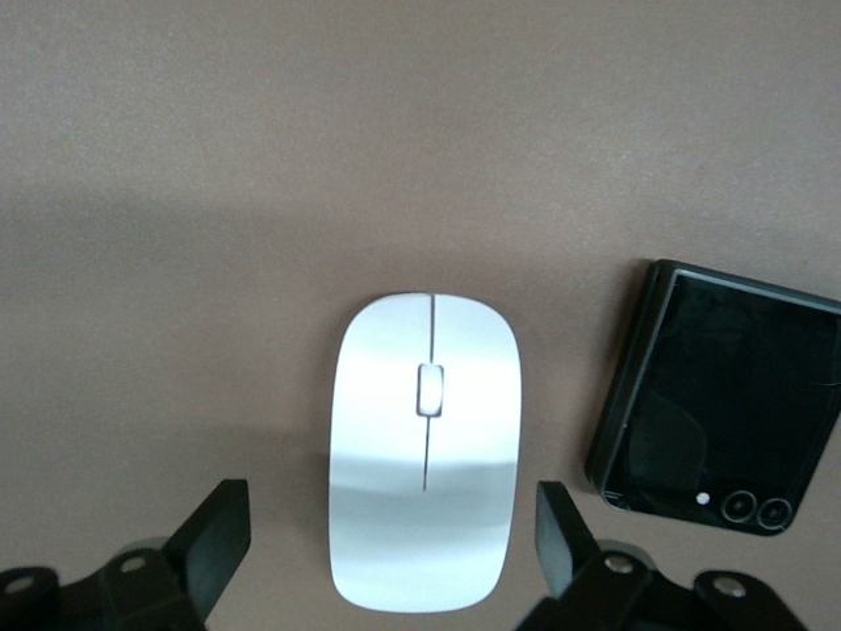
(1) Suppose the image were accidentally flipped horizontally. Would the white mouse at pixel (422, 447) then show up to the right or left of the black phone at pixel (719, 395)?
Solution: right
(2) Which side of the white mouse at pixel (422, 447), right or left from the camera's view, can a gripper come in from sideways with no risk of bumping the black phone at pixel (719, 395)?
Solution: left
